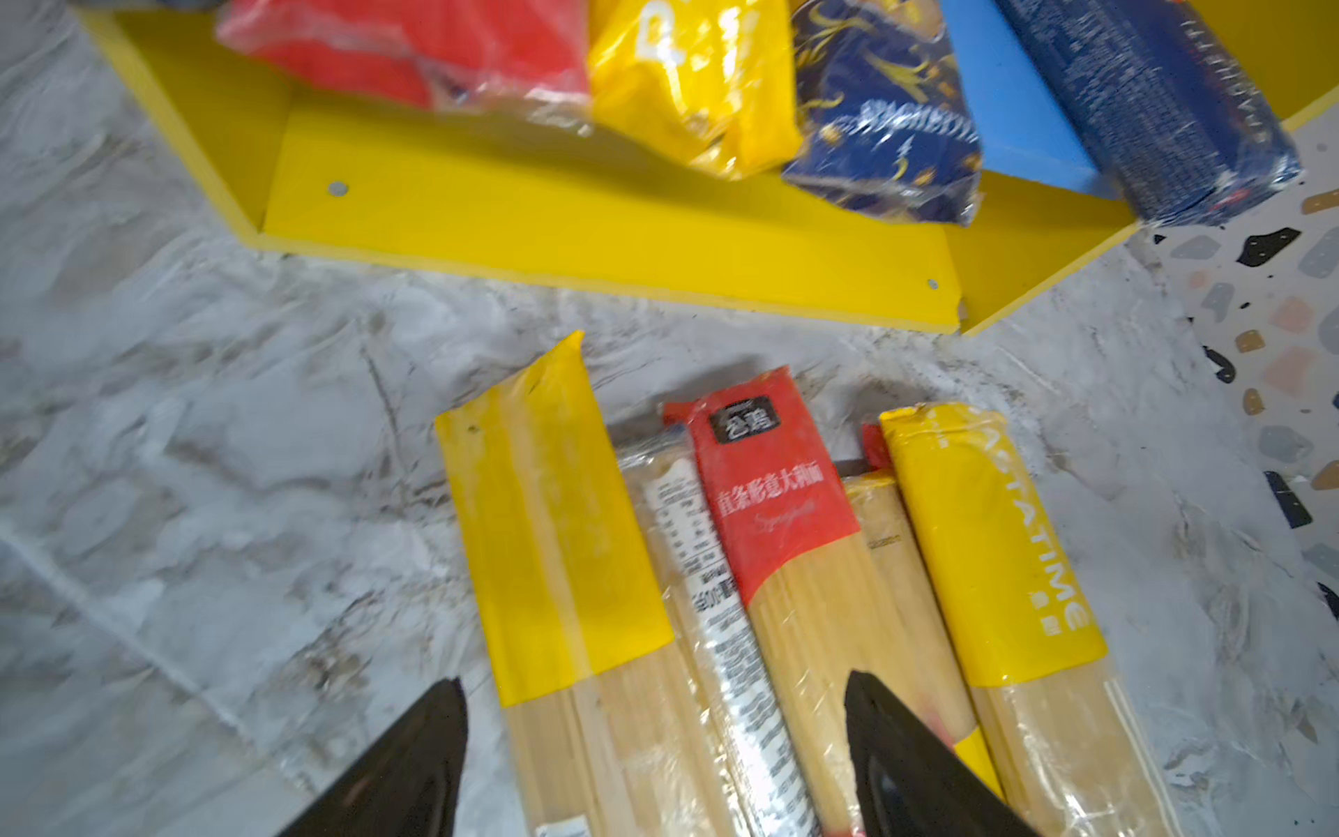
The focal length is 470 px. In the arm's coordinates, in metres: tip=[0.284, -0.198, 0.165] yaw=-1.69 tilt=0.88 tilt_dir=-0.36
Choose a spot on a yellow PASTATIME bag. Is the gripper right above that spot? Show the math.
Yellow PASTATIME bag: pixel (574, 617)
Where the gripper would land: (575, 677)
Gap right in the image ≈ -0.003 m
Gap up in the image ≈ 0.022 m
Image right, in the arm's axes = (cos(yaw), sin(yaw)) = (cos(-1.69), sin(-1.69)) = (-0.119, -0.993)
Image up, in the arm's axes = (-sin(yaw), cos(yaw)) = (0.993, -0.119)
Move = gap right × image right + gap up × image up = -0.003 × (-0.119, -0.993) + 0.022 × (0.993, -0.119) = (0.022, 0.000) m
Target = tip + move = (0.284, -0.198) + (0.022, 0.000) = (0.306, -0.198) m
Distance to move = √(0.022² + 0.000²) = 0.022 m
Lined up (within 0.02 m)? 0.022 ≥ 0.02, so no
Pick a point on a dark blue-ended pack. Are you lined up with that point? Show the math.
Dark blue-ended pack: pixel (890, 158)
Where the gripper would land: (575, 677)
Gap right in the image ≈ 0.082 m
Gap up in the image ≈ 0.159 m
Image right, in the arm's axes = (cos(yaw), sin(yaw)) = (cos(-1.69), sin(-1.69)) = (-0.119, -0.993)
Image up, in the arm's axes = (-sin(yaw), cos(yaw)) = (0.993, -0.119)
Move = gap right × image right + gap up × image up = 0.082 × (-0.119, -0.993) + 0.159 × (0.993, -0.119) = (0.148, -0.100) m
Target = tip + move = (0.284, -0.198) + (0.148, -0.100) = (0.432, -0.298) m
Distance to move = √(0.148² + (-0.100)²) = 0.179 m
Lined up (within 0.02 m)? 0.179 ≥ 0.02, so no
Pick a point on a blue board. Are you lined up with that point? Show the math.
Blue board: pixel (1029, 141)
Where the gripper would land: (575, 677)
Gap right in the image ≈ 0.197 m
Gap up in the image ≈ 0.231 m
Image right, in the arm's axes = (cos(yaw), sin(yaw)) = (cos(-1.69), sin(-1.69)) = (-0.119, -0.993)
Image up, in the arm's axes = (-sin(yaw), cos(yaw)) = (0.993, -0.119)
Move = gap right × image right + gap up × image up = 0.197 × (-0.119, -0.993) + 0.231 × (0.993, -0.119) = (0.206, -0.223) m
Target = tip + move = (0.284, -0.198) + (0.206, -0.223) = (0.490, -0.421) m
Distance to move = √(0.206² + (-0.223)²) = 0.304 m
Lined up (within 0.02 m)? 0.304 ≥ 0.02, so no
